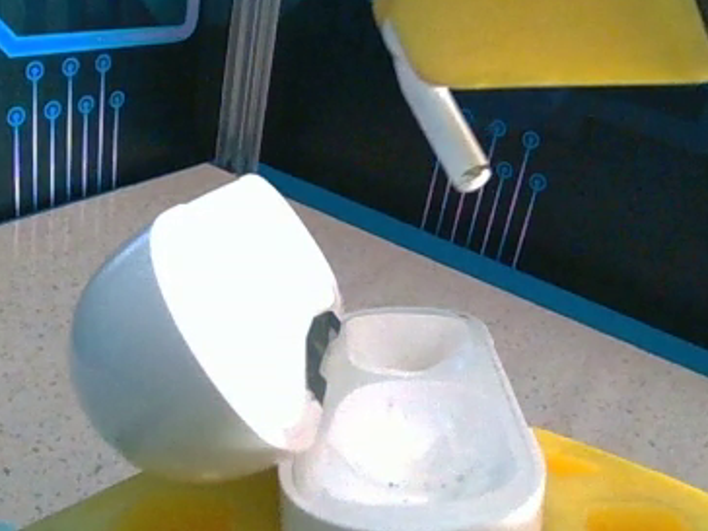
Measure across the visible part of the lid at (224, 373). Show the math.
Actual span ≈ 2.0 cm
Opposite edges: (154, 225), (268, 466)
Span in pixels = √((268 − 154)² + (466 − 225)²) = 267 px
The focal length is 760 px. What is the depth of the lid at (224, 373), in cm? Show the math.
Distance = focal length × actual span ÷ span in pixels = 760 × 2.0 ÷ 267 = 5.7 cm
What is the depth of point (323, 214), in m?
0.799
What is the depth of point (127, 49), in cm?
74.3
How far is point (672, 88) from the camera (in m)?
0.663
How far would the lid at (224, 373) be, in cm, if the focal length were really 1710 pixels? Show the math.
Distance = focal length × actual span ÷ span in pixels = 1710 × 2.0 ÷ 267 = 12.8 cm
